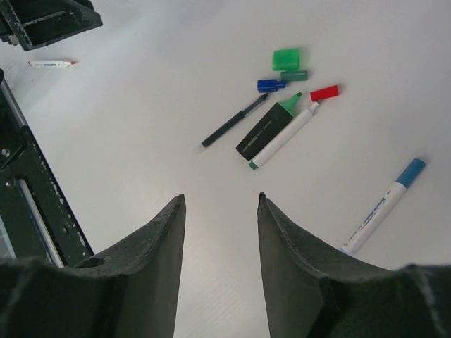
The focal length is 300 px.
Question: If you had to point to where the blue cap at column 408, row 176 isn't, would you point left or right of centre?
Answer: Left.

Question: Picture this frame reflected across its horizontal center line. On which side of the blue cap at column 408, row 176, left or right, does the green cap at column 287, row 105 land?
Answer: Left.

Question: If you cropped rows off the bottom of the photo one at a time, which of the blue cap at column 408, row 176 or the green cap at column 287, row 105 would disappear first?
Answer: The blue cap.

